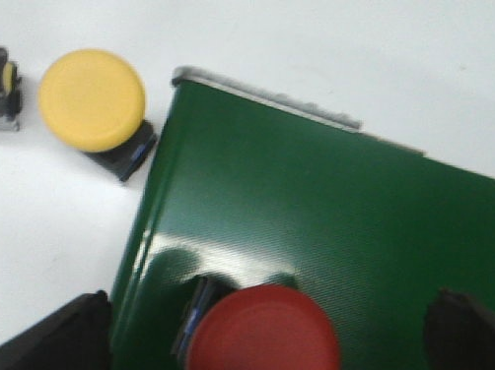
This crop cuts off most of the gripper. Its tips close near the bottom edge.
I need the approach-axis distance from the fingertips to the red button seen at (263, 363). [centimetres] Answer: 0.9
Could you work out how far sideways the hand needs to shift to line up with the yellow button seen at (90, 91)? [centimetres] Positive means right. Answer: -6.7
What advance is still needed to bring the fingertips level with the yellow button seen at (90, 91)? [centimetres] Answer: 9.2
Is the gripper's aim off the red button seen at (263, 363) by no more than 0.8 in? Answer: Yes.
